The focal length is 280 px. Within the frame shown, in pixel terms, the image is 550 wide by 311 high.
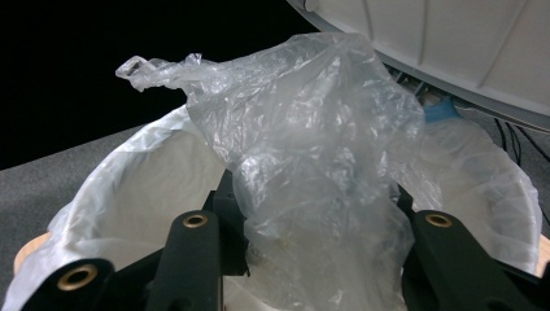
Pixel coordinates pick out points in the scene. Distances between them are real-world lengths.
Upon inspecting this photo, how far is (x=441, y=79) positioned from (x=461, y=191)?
6.4 cm

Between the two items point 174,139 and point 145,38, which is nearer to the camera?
point 174,139

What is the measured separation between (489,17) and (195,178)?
0.188 m

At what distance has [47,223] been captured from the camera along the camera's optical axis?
1.074 m

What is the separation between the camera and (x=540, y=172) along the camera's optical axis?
3.962ft

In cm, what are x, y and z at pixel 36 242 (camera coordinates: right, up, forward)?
(-31.7, -11.7, 37.4)

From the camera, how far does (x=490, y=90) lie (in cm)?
13.9

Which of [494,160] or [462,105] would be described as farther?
[462,105]

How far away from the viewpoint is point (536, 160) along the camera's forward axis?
1254 millimetres

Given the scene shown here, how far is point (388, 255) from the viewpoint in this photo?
65 mm

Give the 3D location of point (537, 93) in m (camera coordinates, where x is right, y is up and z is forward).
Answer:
(0.113, 0.026, 0.121)

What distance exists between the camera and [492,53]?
0.119 metres

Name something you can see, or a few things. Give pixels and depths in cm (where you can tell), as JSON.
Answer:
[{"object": "crumpled clear plastic bag", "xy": [311, 130]}, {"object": "white plastic liner", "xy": [130, 175], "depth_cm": 15.7}]

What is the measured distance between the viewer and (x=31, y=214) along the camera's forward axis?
3.601ft

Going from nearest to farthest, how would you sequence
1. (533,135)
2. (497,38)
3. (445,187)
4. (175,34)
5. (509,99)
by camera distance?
(497,38) < (509,99) < (445,187) < (175,34) < (533,135)

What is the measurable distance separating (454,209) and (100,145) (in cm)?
145.4

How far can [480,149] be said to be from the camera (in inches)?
5.94

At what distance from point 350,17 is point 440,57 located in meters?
0.055
